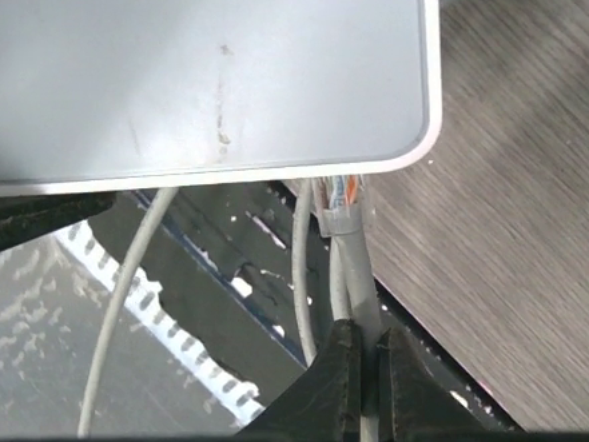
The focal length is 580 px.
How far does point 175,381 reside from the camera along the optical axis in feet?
1.128

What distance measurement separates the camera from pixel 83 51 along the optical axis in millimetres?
113

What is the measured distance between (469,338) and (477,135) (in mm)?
91

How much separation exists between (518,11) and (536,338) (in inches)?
5.15

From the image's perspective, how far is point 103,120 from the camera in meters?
0.117

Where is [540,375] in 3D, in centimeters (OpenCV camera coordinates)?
(10.8, 6.8, 23.7)

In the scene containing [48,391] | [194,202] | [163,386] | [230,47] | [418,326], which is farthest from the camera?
[48,391]

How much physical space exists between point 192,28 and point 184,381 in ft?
0.877

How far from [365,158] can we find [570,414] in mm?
193

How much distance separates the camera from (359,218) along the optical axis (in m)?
0.122

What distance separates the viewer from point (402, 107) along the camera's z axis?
0.106 metres

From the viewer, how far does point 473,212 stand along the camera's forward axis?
0.749 feet

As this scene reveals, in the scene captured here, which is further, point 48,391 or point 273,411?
point 48,391

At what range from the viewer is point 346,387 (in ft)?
0.310

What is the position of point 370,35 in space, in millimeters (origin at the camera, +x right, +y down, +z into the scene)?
(14, -32, 103)

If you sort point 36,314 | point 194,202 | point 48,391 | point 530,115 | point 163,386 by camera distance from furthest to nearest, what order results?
point 48,391
point 36,314
point 163,386
point 194,202
point 530,115

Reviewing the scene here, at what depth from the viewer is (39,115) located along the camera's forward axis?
119 mm

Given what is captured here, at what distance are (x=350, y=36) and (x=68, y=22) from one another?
0.050 meters

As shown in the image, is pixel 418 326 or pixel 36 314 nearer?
pixel 418 326

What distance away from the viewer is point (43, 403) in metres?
0.414

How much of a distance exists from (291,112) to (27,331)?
34.0cm

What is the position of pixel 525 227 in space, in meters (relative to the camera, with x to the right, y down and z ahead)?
(0.092, 0.002, 0.220)

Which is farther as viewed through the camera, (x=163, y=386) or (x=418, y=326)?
(x=163, y=386)
